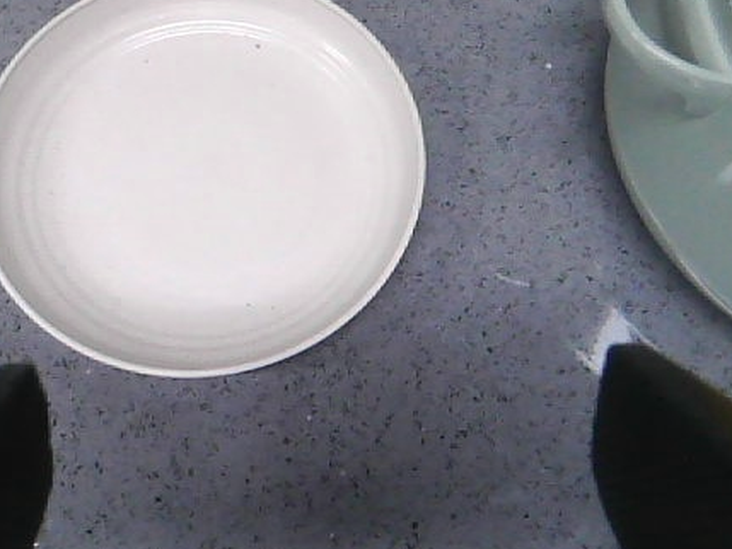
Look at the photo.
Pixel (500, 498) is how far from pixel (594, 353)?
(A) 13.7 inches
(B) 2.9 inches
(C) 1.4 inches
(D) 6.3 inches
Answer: (B) 2.9 inches
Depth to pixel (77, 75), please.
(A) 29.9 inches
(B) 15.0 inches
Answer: (B) 15.0 inches
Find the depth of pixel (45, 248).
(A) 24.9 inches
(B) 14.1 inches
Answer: (B) 14.1 inches
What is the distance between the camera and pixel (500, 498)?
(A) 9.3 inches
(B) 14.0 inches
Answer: (B) 14.0 inches
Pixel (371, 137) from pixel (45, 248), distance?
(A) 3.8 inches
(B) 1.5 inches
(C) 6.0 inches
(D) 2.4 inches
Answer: (C) 6.0 inches
